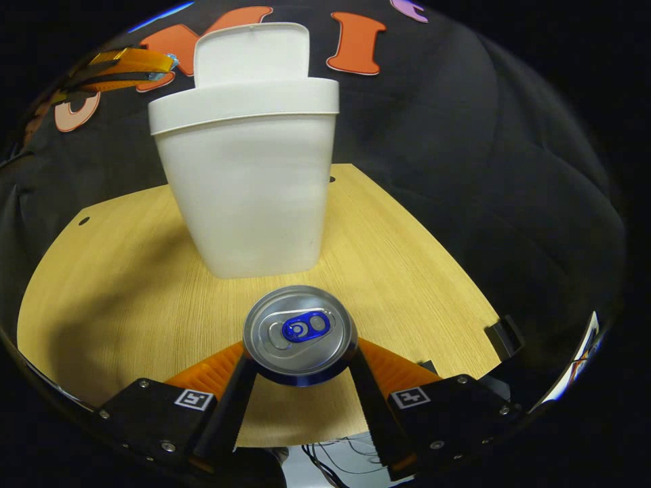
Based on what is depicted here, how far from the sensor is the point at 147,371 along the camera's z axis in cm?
15.0

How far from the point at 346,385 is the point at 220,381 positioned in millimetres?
155

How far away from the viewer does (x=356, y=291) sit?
0.961 ft

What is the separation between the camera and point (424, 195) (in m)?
0.715

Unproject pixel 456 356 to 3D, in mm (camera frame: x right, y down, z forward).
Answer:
(176, 160, 205)

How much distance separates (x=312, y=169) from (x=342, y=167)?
50.1cm

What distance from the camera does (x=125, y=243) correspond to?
12.54 inches

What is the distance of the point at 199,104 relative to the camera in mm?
126

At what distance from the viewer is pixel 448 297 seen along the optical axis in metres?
0.285

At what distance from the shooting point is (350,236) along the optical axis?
1.281 feet

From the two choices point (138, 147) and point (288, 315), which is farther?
point (138, 147)

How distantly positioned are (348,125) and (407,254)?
0.455m

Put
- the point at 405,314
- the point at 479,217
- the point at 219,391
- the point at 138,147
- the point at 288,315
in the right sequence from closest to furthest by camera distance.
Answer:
the point at 219,391 < the point at 288,315 < the point at 405,314 < the point at 138,147 < the point at 479,217

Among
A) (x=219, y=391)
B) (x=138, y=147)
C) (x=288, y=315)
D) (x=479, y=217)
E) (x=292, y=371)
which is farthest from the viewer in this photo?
(x=479, y=217)

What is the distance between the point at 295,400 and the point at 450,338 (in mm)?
210

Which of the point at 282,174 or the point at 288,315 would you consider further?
the point at 282,174

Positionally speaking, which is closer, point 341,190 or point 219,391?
point 219,391

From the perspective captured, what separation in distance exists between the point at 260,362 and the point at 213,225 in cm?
19.0

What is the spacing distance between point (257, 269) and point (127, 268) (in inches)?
10.45

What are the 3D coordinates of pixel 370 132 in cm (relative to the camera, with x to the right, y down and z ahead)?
(15.0, -38.9, 58.1)

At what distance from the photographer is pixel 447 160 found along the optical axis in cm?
59.0

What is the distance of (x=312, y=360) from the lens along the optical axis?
100 millimetres

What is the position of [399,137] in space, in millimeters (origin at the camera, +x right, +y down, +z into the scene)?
(253, -393, 602)
